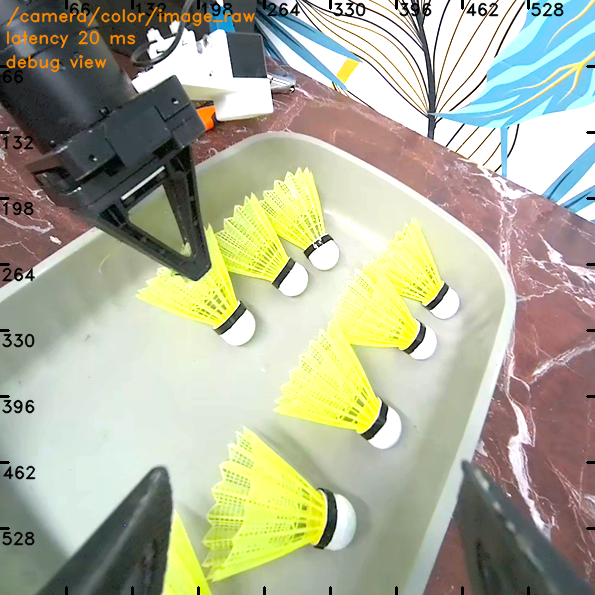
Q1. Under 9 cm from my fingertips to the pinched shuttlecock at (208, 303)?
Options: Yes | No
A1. No

